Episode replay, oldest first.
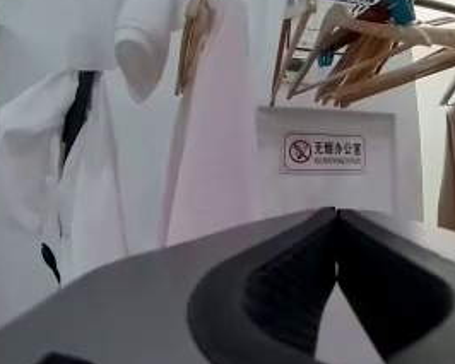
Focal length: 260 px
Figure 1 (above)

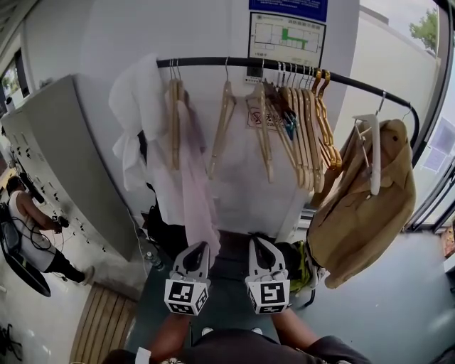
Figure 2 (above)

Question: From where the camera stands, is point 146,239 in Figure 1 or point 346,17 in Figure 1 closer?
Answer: Point 346,17 in Figure 1, I think.

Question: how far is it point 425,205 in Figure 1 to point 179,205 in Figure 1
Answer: 84.7 centimeters or so.

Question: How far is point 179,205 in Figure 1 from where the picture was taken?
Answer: The depth is 20.8 centimeters.

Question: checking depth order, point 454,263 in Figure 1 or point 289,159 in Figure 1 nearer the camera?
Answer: Point 454,263 in Figure 1 is nearer.

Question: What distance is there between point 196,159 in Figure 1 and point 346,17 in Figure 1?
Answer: Around 35.7 centimeters, point to point.

